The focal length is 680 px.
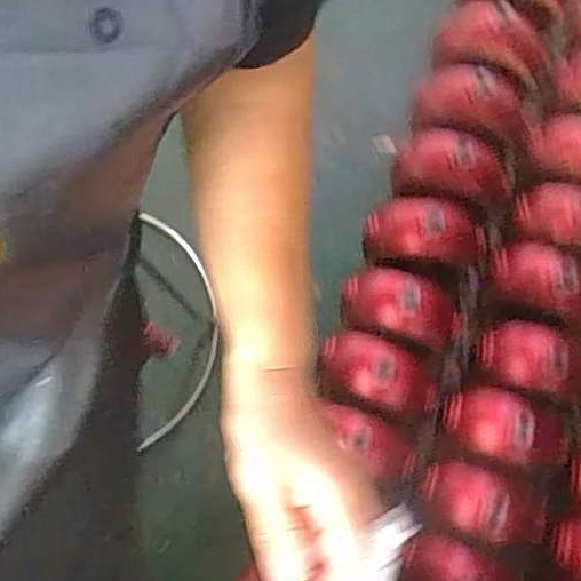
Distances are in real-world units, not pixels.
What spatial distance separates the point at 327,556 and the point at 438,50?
71.5cm

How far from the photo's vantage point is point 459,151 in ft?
2.48

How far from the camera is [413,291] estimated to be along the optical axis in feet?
2.39

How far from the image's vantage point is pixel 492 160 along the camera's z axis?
0.80m

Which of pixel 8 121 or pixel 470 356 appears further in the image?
pixel 470 356

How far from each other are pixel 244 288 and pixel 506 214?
0.51m

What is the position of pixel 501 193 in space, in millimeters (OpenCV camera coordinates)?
(254, -116, 814)

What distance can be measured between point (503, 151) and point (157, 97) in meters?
0.68

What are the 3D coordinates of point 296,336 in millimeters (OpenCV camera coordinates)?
(4, 28, 399)

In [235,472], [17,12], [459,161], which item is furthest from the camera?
[459,161]

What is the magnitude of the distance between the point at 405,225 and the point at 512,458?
0.28 metres

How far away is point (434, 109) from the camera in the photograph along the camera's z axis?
0.85 metres

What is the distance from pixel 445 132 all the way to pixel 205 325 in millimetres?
431

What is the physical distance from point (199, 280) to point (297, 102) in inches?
23.96

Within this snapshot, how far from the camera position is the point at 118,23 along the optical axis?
210mm

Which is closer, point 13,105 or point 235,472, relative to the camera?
point 13,105

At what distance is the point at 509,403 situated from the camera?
0.71 meters

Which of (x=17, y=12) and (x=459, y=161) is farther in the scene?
(x=459, y=161)

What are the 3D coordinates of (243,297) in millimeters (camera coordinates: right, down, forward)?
(-28, 5, 397)

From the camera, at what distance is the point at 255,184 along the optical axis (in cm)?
39.8

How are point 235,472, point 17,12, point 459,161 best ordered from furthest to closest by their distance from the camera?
point 459,161 > point 235,472 > point 17,12

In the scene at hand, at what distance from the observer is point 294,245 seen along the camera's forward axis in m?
0.41

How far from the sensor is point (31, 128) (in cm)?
21.6
